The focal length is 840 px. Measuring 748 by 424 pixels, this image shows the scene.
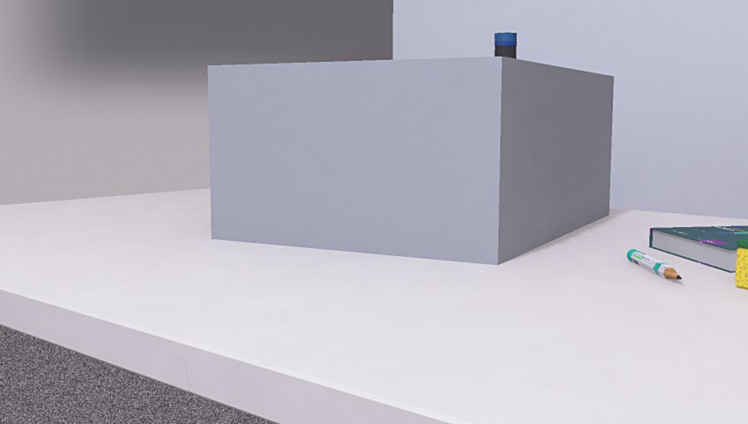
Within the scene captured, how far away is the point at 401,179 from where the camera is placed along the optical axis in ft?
2.39

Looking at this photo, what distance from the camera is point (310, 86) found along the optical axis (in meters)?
0.76

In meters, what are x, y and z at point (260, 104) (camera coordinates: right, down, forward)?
(-0.107, -0.101, 0.792)

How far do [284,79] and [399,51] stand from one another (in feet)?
3.25

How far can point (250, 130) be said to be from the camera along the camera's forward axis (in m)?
0.80

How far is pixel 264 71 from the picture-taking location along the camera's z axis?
786mm

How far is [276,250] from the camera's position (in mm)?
769

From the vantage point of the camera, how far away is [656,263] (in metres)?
0.65

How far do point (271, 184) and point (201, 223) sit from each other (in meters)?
0.19

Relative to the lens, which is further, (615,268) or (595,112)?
(595,112)

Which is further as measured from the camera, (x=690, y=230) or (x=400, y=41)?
(x=400, y=41)

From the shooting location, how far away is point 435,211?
71.8 cm

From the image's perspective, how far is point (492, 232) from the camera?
69.5 cm

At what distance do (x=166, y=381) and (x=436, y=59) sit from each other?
360mm

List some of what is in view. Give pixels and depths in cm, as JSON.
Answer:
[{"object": "pencil", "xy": [653, 264], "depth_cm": 65.8}]

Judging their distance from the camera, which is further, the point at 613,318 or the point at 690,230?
the point at 690,230

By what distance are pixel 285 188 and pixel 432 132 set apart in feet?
0.53

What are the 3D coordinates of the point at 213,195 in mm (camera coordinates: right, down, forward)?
(-159, -16, 830)
